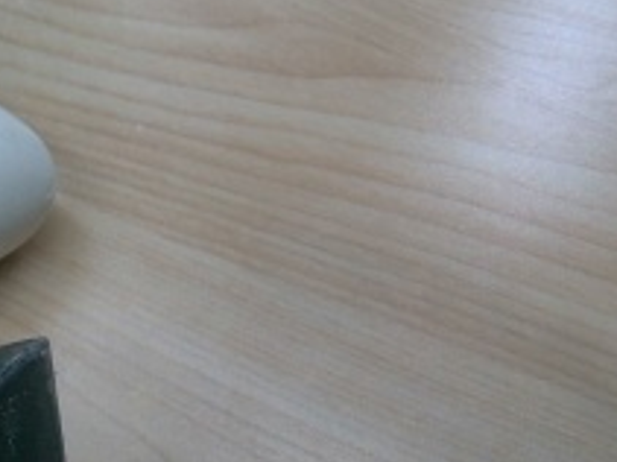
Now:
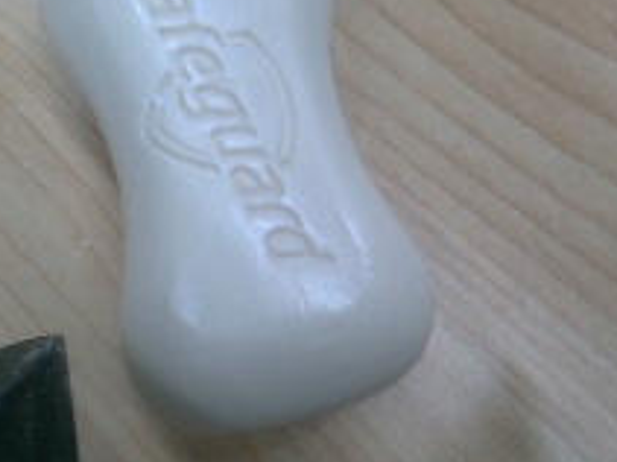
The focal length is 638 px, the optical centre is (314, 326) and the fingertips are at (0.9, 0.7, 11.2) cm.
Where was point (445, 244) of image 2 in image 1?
[85, 158]
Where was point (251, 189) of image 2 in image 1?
out of view
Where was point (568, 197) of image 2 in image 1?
[181, 108]
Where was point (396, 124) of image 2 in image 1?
[26, 98]
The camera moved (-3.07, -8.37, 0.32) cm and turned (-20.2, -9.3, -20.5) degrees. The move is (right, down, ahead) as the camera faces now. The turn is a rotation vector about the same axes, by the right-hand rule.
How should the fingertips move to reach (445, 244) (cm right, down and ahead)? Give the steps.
Match in image 1: (85, 158)
Lens distortion: small
Corrected for the turn = (85, 158) rotated by (20.2, 9.3, 20.5) degrees = (290, -170)
Shift in y = -170 - 244 = -414 px
Pixels from centre = -170 - 326 = -496 px
Depth = (focal length * move down - pixels from centre * move ahead) / shift = (638 * (-8.37) - (-496) * 0.32) / (-414) = (-5340.06 - (-158.72)) / (-414) = -5181.34 / (-414) = 12.5 cm
Right of the camera = (x - centre x) * depth / focal length = (445 - 314) * 12.5 / 638 = 2.6 cm
Down from the camera = (y - centre y) * depth / focal length = (244 - 326) * 12.5 / 638 = -1.6 cm
From the fingertips = (right, down, depth) - fingertips = (2.6, -1.6, 12.5) - (0.9, 0.7, 11.2) = (1.7, -2.3, 1.3) cm
Between the fingers? no
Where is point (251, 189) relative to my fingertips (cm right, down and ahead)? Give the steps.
Match in image 1: out of view, so can't triangulate
Depth: about 9.3 cm
Right of the camera = (x - centre x) * depth / focal length = (251 - 314) * 9.3 / 638 = -0.9 cm
Down from the camera = (y - centre y) * depth / focal length = (189 - 326) * 9.3 / 638 = -2.0 cm
From the fingertips = (right, down, depth) - fingertips = (-0.9, -2.0, 9.3) - (0.9, 0.7, 11.2) = (-1.8, -2.7, -1.9) cm
Between the fingers? no
